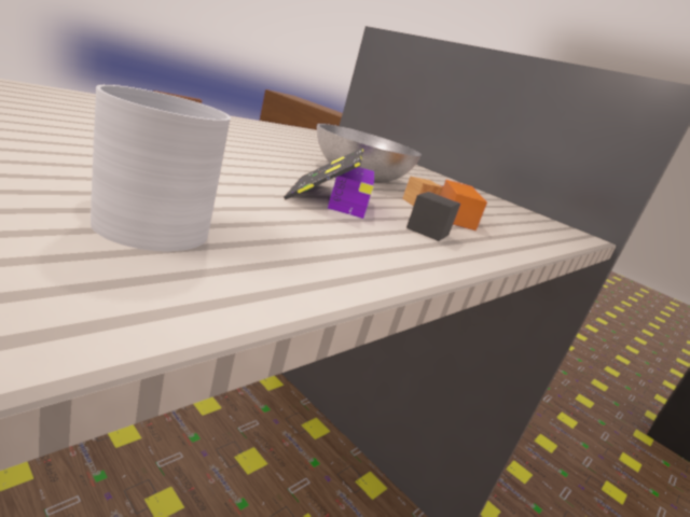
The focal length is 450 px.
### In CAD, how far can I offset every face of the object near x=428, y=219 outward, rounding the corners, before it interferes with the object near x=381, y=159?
14.1 cm

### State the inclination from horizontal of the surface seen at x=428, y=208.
90°

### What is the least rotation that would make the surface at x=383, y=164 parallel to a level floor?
65°

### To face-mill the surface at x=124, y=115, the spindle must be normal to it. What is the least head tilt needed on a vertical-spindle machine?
90°

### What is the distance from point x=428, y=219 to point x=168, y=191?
31.6 cm

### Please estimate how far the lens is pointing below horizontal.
21°

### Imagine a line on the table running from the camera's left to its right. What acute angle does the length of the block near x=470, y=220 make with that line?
87°

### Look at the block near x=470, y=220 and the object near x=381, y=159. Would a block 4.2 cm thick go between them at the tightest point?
yes

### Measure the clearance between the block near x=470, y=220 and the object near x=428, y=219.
6.2 cm

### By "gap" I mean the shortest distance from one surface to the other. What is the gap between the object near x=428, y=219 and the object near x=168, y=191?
25.5 cm

